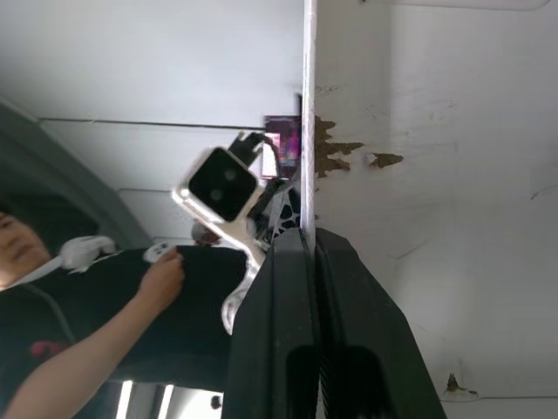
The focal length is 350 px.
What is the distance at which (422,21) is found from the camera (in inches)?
4.74

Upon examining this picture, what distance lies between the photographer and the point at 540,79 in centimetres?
11.5

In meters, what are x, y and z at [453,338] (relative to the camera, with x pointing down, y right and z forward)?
(0.044, 0.061, 0.115)

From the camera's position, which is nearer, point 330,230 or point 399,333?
point 399,333

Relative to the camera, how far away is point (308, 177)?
3.29 inches

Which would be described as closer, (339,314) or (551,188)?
(339,314)

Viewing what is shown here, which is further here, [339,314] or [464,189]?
[464,189]

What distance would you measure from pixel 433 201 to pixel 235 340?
0.273 ft

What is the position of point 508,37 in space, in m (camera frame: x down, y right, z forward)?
(-0.060, 0.082, 0.119)

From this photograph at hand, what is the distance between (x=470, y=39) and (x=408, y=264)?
84 mm

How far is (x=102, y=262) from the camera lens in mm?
897

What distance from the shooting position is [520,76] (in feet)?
0.386

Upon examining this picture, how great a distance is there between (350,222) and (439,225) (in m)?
0.029

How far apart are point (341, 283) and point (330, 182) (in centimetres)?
4.9

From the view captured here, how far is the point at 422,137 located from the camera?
13.1 centimetres

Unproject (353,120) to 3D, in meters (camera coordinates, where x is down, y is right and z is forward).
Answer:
(-0.031, 0.027, 0.119)

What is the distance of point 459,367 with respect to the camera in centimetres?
11.6

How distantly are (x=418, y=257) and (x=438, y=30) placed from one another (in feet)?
0.266

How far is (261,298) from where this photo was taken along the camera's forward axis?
0.069 m

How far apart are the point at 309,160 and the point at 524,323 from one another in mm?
102

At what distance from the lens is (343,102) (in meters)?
0.119
